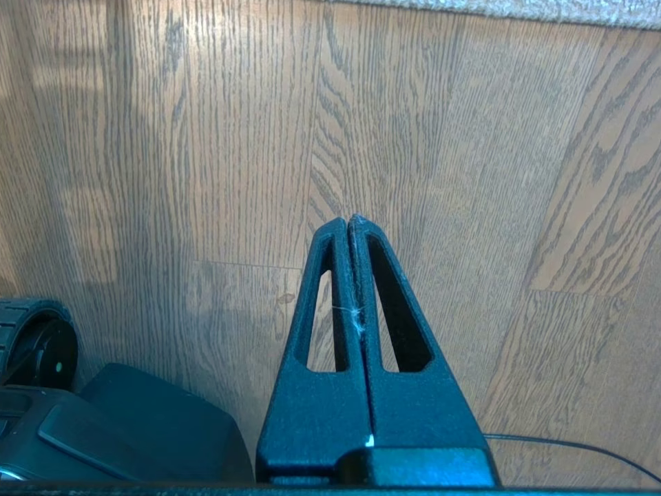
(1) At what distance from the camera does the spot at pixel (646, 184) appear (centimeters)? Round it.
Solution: 46 cm.
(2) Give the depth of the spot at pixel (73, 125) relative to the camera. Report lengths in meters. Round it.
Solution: 0.43 m.
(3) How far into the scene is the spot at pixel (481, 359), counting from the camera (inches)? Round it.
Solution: 21 in.
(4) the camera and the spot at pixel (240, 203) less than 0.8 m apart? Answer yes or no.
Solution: Yes.
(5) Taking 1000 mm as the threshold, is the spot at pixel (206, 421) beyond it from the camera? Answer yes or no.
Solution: No.
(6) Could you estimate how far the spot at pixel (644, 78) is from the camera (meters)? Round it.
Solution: 0.42 m.
